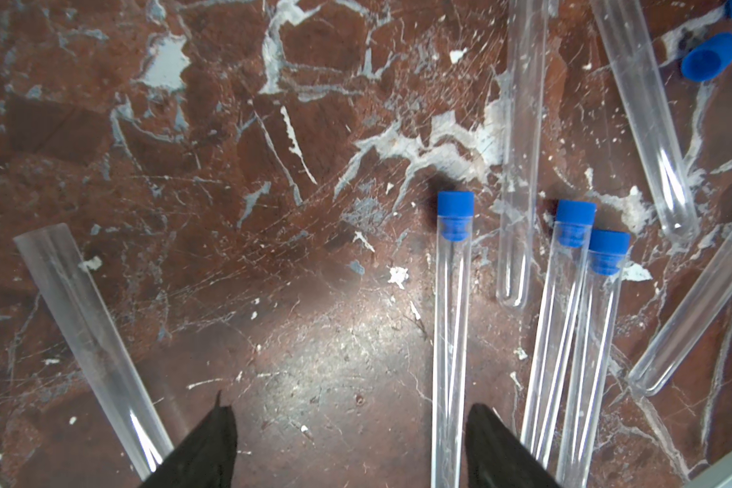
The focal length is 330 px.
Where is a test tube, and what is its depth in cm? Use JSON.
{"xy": [48, 248], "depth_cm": 12.7}
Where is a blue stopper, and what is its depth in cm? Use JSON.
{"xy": [711, 57], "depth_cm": 15.6}
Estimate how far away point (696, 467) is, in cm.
21.3
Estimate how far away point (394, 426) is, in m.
0.167
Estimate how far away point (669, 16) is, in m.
0.161
